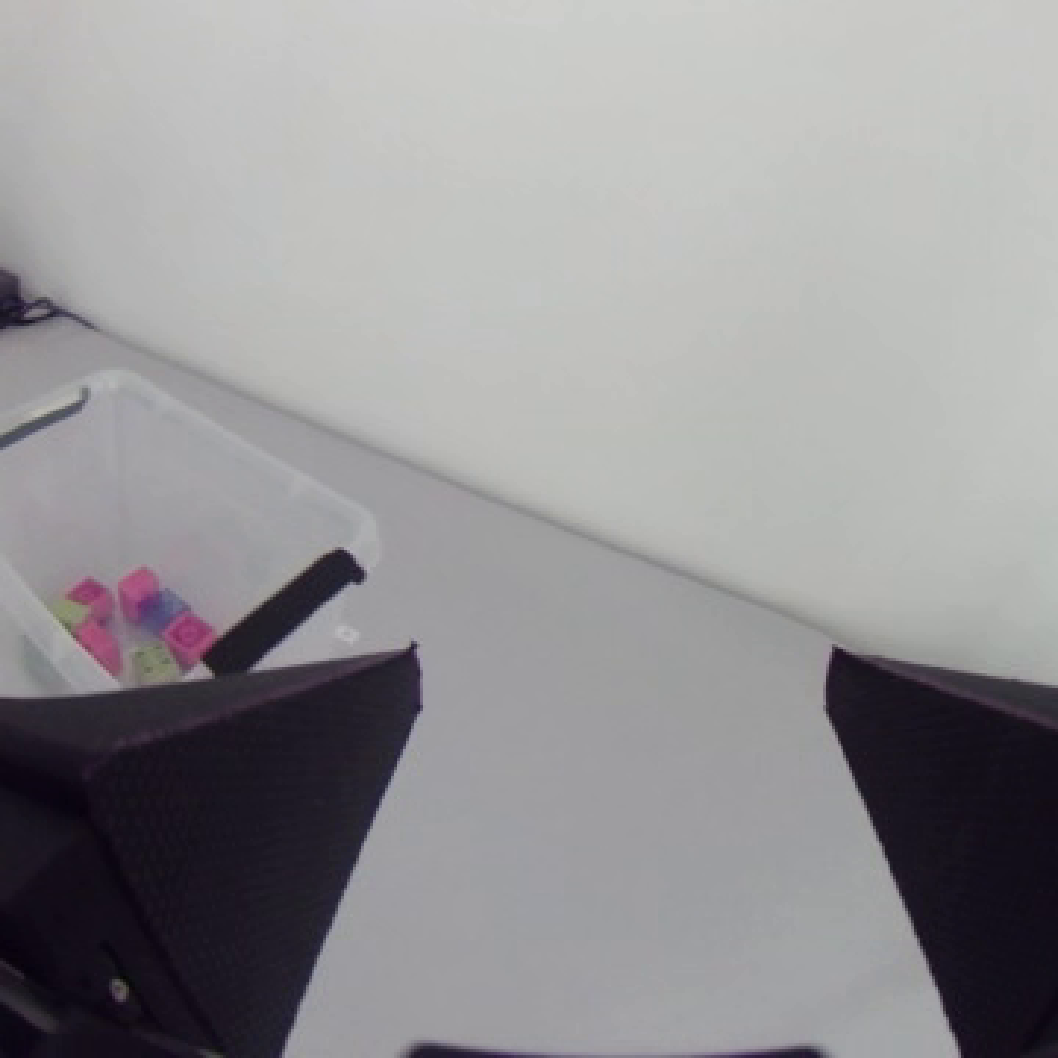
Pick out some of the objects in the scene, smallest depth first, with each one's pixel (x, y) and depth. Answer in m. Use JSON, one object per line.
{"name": "pink block", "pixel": [98, 642], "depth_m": 0.352}
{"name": "yellow-green block", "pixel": [151, 662], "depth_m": 0.387}
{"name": "pink block", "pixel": [186, 639], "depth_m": 0.400}
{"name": "purple block", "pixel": [163, 606], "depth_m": 0.414}

